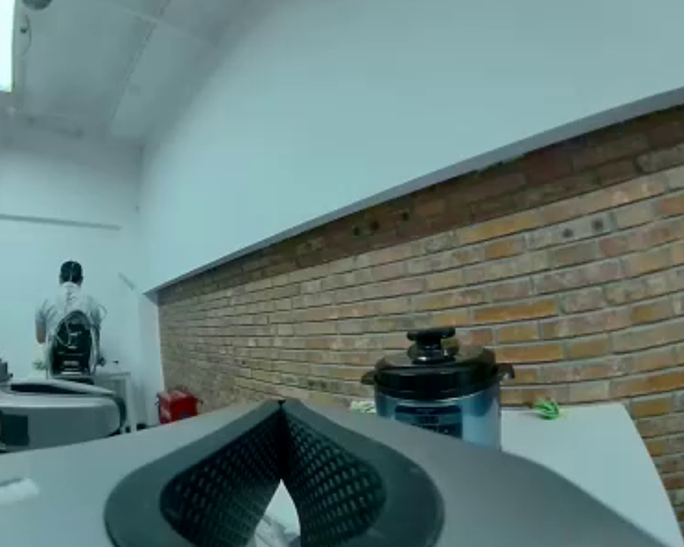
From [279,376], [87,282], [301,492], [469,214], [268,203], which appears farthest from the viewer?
[87,282]

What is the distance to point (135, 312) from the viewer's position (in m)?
2.24

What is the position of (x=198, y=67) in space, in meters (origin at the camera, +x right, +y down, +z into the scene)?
(-1.107, -1.720, 1.756)

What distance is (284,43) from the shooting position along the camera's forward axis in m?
1.11

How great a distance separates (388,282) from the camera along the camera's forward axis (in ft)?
3.16

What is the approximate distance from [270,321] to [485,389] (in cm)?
104.7

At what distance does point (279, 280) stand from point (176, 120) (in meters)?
1.89

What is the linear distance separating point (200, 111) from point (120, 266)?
1739mm

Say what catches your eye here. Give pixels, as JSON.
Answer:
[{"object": "person", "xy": [70, 299]}]

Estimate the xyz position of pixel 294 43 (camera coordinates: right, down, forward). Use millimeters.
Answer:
(-178, -1084, 1069)

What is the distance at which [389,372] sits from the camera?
50.8 cm

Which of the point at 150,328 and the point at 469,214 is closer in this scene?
the point at 469,214

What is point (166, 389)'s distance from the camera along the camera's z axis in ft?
7.24

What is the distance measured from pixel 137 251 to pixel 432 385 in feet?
9.75

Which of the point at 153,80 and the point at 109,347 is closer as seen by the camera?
the point at 153,80

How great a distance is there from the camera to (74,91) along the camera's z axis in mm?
1523

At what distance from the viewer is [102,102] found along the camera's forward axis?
179.0 centimetres

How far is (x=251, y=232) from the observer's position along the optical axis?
1208 millimetres
